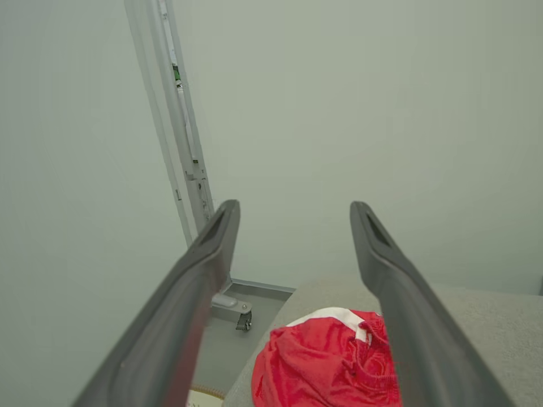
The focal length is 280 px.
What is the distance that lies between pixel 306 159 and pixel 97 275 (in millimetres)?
624

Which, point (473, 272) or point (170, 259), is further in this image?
point (170, 259)

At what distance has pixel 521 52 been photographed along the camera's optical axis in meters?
0.496

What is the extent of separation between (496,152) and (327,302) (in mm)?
505

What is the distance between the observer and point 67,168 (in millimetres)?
624

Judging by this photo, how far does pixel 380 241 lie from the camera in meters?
0.086

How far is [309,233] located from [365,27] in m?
0.581

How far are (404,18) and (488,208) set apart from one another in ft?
1.583

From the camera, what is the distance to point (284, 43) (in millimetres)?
696

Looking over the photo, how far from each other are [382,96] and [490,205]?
0.368 metres

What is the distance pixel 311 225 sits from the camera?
0.863 meters

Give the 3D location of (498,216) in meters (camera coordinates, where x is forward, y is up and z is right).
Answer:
(0.622, -0.031, 0.544)

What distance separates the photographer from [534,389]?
0.266 meters

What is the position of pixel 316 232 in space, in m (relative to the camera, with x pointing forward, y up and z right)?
(0.865, -0.091, 0.144)

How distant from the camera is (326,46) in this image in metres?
0.654

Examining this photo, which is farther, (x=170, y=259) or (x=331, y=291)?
(x=170, y=259)

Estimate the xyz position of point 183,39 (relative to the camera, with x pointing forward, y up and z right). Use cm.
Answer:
(81.6, 49.6, -26.4)

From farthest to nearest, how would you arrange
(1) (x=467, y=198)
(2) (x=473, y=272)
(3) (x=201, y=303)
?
(2) (x=473, y=272) → (1) (x=467, y=198) → (3) (x=201, y=303)

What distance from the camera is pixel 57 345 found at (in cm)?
60.6

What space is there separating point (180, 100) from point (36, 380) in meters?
0.766

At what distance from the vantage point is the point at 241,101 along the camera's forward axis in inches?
31.90

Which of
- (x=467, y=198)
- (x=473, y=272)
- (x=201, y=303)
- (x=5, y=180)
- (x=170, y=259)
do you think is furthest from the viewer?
(x=170, y=259)

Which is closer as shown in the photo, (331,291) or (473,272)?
(331,291)
